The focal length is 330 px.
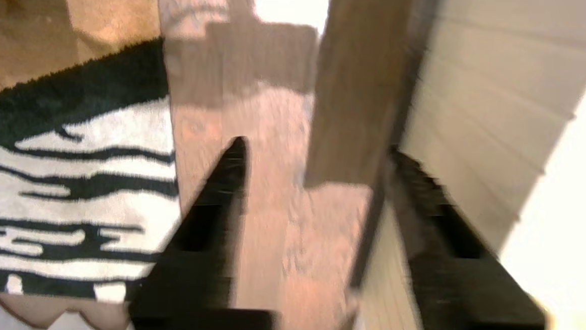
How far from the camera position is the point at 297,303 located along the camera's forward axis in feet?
2.406

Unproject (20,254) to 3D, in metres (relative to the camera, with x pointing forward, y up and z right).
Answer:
(0.677, -0.193, -0.588)

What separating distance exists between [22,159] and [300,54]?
20.99 inches

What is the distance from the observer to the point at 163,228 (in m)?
0.639

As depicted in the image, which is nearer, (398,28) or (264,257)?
(398,28)

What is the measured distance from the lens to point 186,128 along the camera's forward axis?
0.550 metres

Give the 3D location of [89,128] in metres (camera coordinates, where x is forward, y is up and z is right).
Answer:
(0.547, 0.062, -0.349)

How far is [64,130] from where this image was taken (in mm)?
550

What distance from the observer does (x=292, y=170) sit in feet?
1.910

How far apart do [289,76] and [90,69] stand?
0.314 metres

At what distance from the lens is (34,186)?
599 mm

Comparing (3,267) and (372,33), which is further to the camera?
(3,267)

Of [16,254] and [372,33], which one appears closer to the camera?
[372,33]

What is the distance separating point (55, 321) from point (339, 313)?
69.7cm

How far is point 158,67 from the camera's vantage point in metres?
0.504

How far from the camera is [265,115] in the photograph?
1.768 ft

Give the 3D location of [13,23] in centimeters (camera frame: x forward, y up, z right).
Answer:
(47.8, 21.2, -41.9)

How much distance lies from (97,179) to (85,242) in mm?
164

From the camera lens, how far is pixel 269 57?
0.498 meters

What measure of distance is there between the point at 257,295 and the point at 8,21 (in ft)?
2.179

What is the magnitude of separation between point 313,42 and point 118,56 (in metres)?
0.301
